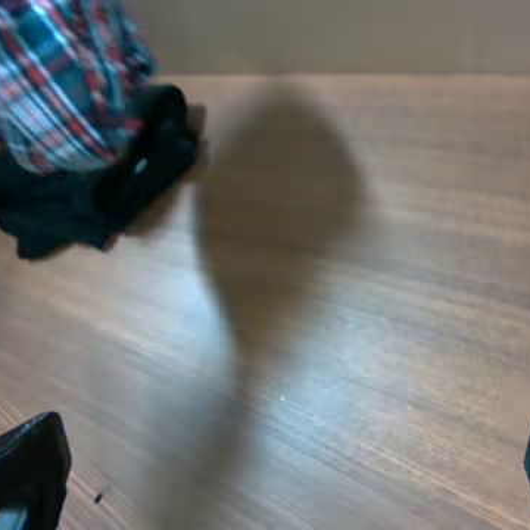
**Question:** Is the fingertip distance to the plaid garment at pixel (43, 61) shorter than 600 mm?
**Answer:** yes

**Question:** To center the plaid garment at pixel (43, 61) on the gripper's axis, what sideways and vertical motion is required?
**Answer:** left 182 mm, then up 63 mm

